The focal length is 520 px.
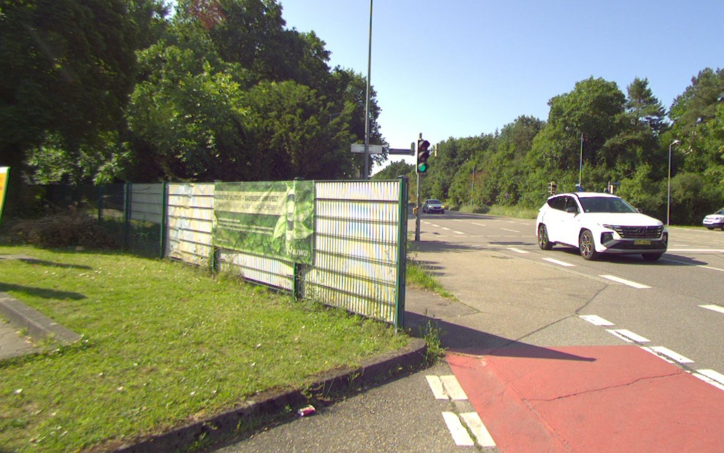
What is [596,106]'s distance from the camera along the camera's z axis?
62543mm

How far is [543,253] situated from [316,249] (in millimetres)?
9039

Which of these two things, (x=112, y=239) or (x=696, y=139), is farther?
(x=696, y=139)

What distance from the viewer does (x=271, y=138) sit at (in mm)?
15076

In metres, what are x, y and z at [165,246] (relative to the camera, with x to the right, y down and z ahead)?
(-3.85, 0.37, 10.62)

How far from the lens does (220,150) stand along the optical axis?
51.9 feet

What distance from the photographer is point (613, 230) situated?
11700 mm

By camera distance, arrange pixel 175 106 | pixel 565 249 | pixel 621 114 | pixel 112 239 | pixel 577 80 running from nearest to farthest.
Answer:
pixel 112 239 < pixel 565 249 < pixel 175 106 < pixel 621 114 < pixel 577 80

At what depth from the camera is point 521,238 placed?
725 inches

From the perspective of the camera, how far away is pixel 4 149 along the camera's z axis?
15.3m

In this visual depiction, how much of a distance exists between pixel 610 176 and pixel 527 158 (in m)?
21.8

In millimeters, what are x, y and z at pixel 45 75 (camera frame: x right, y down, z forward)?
(-8000, -3688, 13578)

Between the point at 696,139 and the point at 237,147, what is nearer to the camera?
the point at 237,147

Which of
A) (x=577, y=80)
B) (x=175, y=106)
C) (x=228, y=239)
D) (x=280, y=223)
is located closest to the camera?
(x=280, y=223)

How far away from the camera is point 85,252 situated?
10.5 m

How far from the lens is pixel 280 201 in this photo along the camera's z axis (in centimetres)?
714

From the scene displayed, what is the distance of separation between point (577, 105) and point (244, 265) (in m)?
56.5

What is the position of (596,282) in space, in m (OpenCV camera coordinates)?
(4.05, 0.94, 8.87)

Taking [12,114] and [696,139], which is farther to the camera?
[696,139]

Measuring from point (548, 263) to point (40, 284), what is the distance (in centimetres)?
938

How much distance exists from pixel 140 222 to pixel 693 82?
213 feet

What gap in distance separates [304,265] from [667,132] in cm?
6779

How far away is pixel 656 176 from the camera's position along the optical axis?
173 feet
